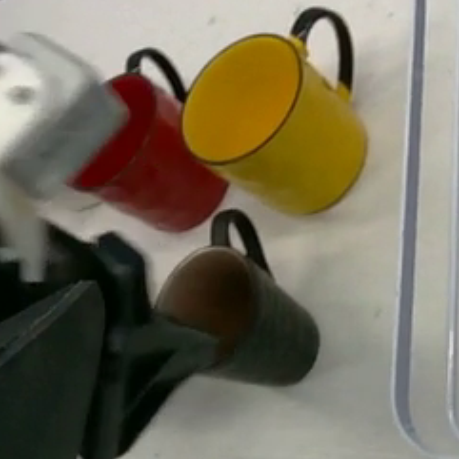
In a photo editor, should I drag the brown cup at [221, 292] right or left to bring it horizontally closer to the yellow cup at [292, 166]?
right
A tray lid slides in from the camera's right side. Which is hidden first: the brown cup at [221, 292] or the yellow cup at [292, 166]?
the yellow cup
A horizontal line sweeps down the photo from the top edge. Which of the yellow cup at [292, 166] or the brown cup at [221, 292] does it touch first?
the yellow cup
